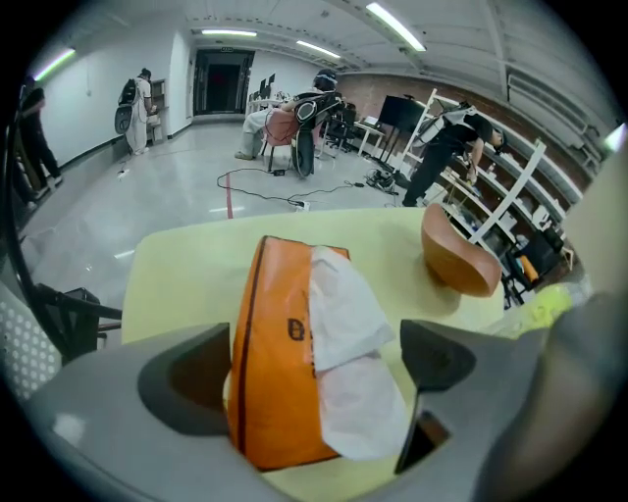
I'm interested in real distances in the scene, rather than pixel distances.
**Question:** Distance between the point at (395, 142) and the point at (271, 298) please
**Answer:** 416.6 cm

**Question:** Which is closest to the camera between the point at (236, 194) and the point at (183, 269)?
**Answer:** The point at (183, 269)

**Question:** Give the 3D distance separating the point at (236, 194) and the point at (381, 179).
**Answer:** 191.5 cm

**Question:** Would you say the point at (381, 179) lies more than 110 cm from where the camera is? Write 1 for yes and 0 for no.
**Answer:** 1

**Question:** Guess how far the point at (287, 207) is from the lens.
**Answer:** 102.3 cm

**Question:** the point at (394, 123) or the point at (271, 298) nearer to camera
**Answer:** The point at (271, 298)

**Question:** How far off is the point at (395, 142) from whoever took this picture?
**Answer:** 280.1 cm

